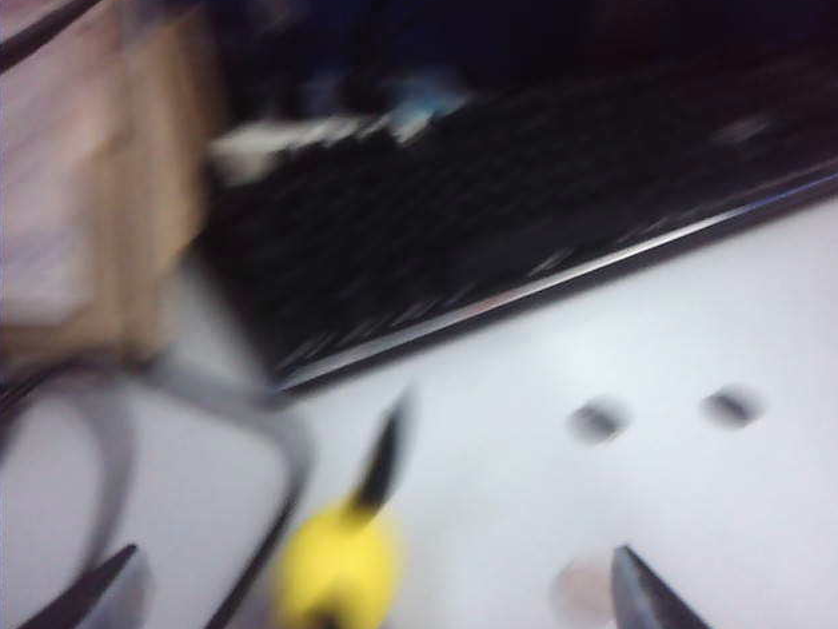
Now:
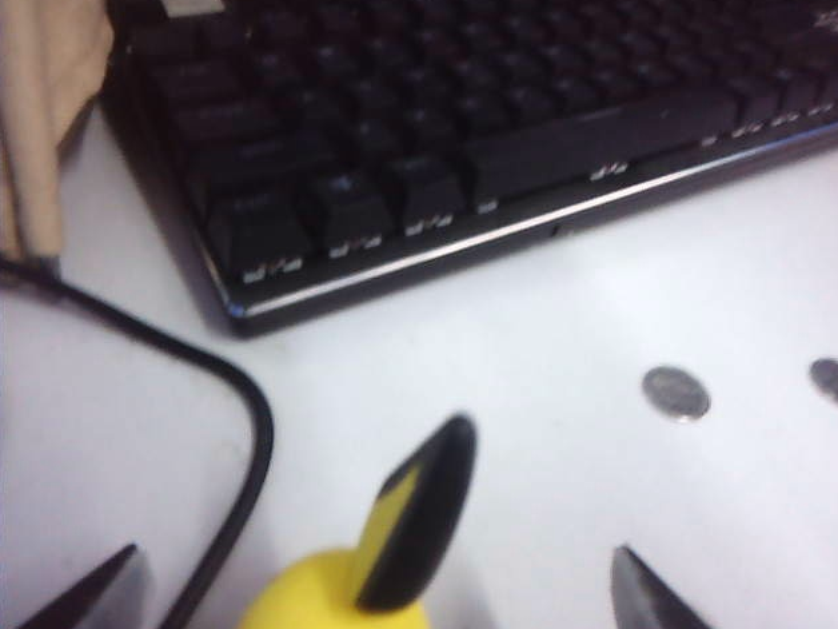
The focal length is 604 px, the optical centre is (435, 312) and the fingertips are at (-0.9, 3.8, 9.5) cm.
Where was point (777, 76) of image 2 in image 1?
[674, 186]
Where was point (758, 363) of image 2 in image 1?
[665, 395]
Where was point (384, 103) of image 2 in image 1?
[377, 236]
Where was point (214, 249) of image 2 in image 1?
[261, 345]
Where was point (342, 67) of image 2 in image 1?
[349, 215]
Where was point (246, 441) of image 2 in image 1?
[284, 477]
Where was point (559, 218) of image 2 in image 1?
[507, 303]
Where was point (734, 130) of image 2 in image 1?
[640, 229]
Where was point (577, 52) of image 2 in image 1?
[516, 186]
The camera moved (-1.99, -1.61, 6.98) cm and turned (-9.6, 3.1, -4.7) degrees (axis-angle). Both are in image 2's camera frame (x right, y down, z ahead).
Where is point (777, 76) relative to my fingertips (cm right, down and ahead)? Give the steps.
Match in image 1: (674, 186)
Lens distortion: small
With the camera's turn undone = (674, 186) rotated by (9.6, -3.1, 4.7) degrees = (661, 99)
Disparity in x = 661 - 777 = -116 px
Pixels from centre = 661 - 435 = 226 px
Depth = (focal length * move right - pixels from centre * move ahead) / disparity = (604 * (-1.99) - 226 * 6.98) / (-116) = (-1201.96 - 1577.48) / (-116) = -2779.44 / (-116) = 24.0 cm
Right of the camera = (x - centre x) * depth / focal length = (777 - 435) * 24.0 / 604 = 13.6 cm
Down from the camera = (y - centre y) * depth / focal length = (76 - 312) * 24.0 / 604 = -9.4 cm
Offset = (right, down, depth) - fingertips = (13.6, -9.4, 24.0) - (-0.9, 3.8, 9.5) = (14.5, -13.2, 14.5) cm
Would the fingertips close on that exact spot? no
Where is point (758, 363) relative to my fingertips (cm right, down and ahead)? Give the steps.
Match in image 1: (665, 395)
Lens distortion: small
With the camera's turn undone = (665, 395) rotated by (9.6, -3.1, 4.7) degrees = (623, 309)
Disparity in x = 623 - 758 = -135 px
Pixels from centre = 623 - 435 = 188 px
Depth = (focal length * move right - pixels from centre * move ahead) / disparity = (604 * (-1.99) - 188 * 6.98) / (-135) = (-1201.96 - 1312.24) / (-135) = -2514.2 / (-135) = 18.6 cm
Right of the camera = (x - centre x) * depth / focal length = (758 - 435) * 18.6 / 604 = 9.9 cm
Down from the camera = (y - centre y) * depth / focal length = (363 - 312) * 18.6 / 604 = 1.6 cm
Offset = (right, down, depth) - fingertips = (9.9, 1.6, 18.6) - (-0.9, 3.8, 9.5) = (10.8, -2.2, 9.1) cm
Would the fingertips close on that exact spot? no
